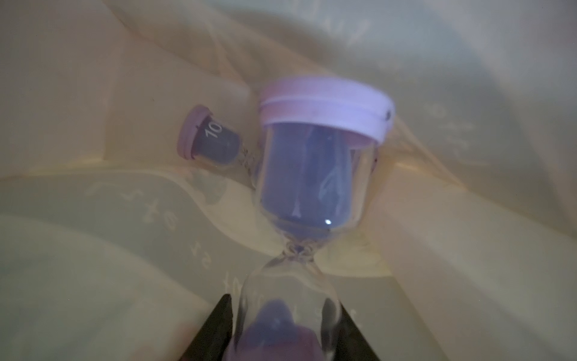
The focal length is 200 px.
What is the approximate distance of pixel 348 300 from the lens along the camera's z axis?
0.16 metres

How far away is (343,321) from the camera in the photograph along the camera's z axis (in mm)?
75

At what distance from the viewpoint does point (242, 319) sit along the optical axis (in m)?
0.08
